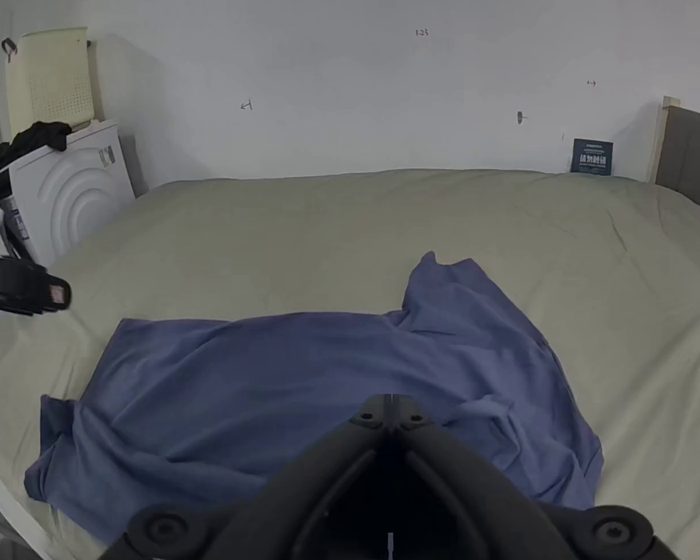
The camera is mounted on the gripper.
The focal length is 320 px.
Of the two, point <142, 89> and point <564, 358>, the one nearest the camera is point <564, 358>.
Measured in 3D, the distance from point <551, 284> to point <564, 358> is 0.154 meters.
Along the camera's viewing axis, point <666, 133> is 0.684 meters out.
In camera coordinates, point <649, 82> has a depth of 0.674 meters.
